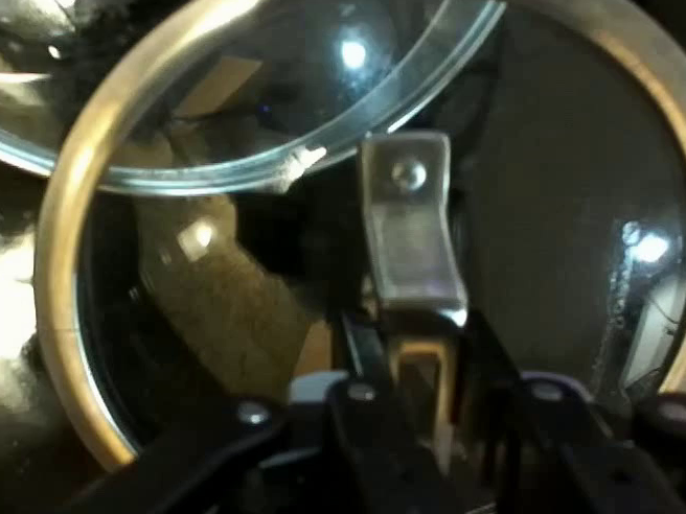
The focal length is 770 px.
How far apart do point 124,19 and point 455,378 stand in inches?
5.14

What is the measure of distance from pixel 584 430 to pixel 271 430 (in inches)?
1.88

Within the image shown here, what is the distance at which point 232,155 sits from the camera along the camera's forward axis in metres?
0.192

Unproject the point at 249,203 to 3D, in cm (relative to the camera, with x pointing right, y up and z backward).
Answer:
(-2.5, 1.4, -20.0)

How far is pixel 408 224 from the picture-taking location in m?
0.166

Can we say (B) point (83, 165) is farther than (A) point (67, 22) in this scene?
No

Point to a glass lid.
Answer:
(325, 235)

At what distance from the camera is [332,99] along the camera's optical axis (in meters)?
0.194

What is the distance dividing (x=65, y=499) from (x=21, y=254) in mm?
78

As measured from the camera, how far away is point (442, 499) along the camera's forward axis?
9.4 cm

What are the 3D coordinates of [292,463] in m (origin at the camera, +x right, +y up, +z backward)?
(-0.008, -0.032, -0.117)

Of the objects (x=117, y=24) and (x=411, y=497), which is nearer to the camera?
(x=411, y=497)

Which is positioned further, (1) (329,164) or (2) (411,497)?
(1) (329,164)

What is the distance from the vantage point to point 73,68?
0.206m

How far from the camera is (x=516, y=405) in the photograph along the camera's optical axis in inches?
5.26

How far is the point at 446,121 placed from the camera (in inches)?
7.99

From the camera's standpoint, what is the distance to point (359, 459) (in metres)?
0.101

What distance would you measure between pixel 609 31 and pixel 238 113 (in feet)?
0.277
